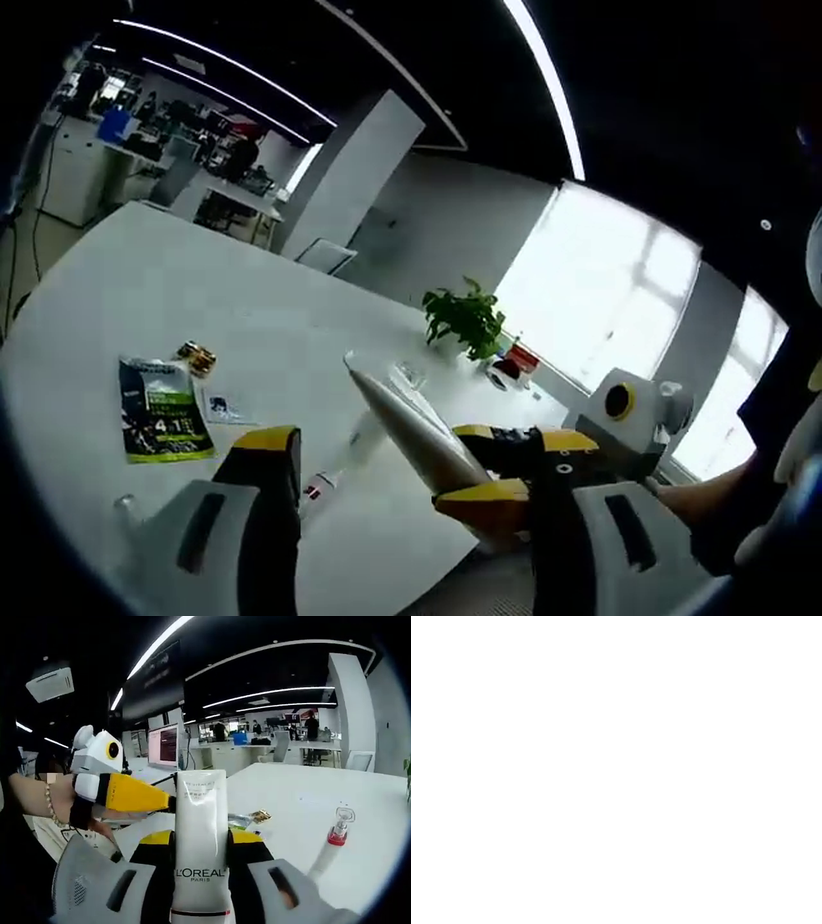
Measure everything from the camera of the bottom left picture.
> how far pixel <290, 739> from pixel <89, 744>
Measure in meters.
3.621 meters.
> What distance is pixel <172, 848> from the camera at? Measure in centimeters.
9.3 centimeters.
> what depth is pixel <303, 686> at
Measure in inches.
125.9 inches.
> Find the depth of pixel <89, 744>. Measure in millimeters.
136 millimeters.
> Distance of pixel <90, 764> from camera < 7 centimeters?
No.
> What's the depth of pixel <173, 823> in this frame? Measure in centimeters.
46.9 centimeters.
